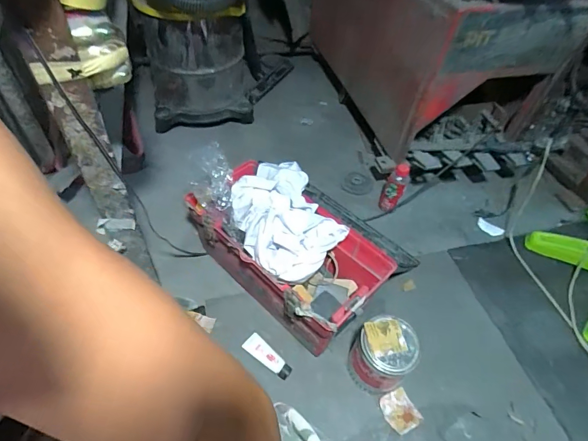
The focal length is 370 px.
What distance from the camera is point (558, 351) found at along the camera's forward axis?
793 millimetres

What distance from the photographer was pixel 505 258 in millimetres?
947

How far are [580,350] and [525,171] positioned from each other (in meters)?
0.508

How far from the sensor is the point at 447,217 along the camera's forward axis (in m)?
1.033

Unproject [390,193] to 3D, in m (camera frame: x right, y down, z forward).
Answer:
(0.253, -0.071, 0.972)

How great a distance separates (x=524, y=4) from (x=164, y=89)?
37.57 inches

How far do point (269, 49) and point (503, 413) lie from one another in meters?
1.479

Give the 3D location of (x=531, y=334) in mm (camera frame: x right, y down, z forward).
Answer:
(521, 249, 816)

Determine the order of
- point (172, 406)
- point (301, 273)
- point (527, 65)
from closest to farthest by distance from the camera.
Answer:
point (172, 406) → point (301, 273) → point (527, 65)

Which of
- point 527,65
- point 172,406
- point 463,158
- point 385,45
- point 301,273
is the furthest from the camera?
point 385,45

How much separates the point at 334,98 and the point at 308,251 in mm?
799

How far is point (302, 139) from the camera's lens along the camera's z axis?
1323 millimetres

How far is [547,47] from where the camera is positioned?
81.7 centimetres

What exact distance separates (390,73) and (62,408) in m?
1.008

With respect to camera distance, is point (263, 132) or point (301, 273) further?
point (263, 132)

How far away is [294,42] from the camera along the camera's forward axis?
1.540 meters

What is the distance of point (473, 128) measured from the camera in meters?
1.056

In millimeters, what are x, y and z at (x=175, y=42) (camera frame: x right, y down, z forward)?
(-331, -493, 1012)

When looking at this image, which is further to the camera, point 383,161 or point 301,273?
point 383,161

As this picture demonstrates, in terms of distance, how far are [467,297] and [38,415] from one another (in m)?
0.838

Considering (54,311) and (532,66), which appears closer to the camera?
(54,311)

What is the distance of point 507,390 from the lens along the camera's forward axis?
72.2cm

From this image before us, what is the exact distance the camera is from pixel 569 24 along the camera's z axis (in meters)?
0.774
